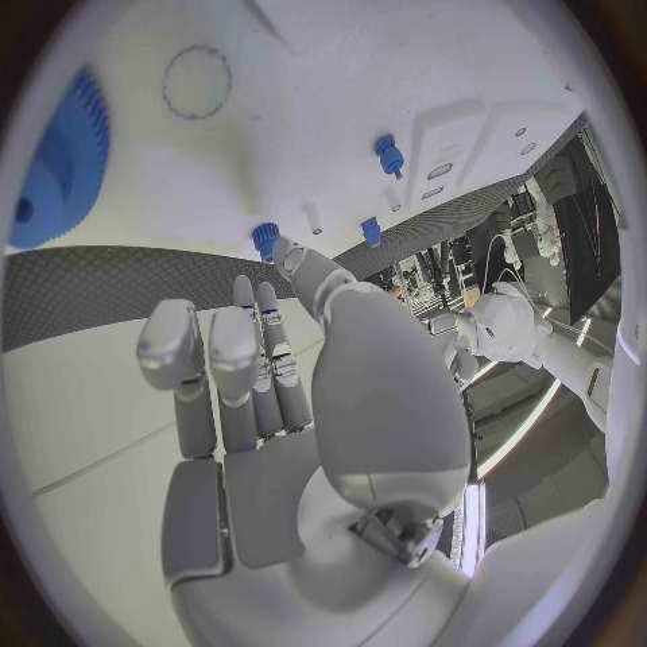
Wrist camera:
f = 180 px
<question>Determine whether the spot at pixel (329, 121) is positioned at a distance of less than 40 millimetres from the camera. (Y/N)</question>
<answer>N</answer>
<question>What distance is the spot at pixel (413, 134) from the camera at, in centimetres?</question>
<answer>8.4</answer>
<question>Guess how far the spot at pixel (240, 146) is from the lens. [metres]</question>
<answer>0.066</answer>
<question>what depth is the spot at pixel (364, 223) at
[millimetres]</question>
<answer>199</answer>
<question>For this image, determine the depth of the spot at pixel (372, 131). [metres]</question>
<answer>0.081</answer>
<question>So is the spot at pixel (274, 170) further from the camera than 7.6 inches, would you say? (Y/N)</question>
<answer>N</answer>
